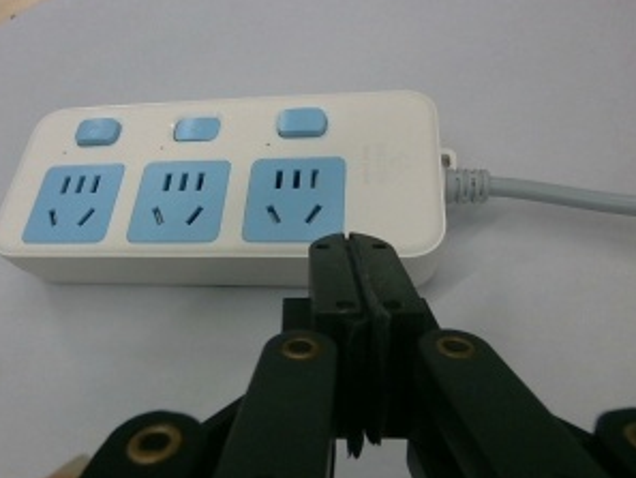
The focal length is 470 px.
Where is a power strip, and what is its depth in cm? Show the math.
Position in the image: (176, 191)
Edge pixels: (6, 194), (441, 186)
Size in the image = sqrt((441 - 6)^2 + (194 - 186)^2) = 435 px
True size ≈ 16.6 cm
Distance = focal length * true size / size in the image = 470 * 16.6 / 435 = 17.9 cm
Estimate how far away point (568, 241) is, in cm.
17.2
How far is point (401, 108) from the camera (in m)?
0.173
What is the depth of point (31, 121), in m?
0.241
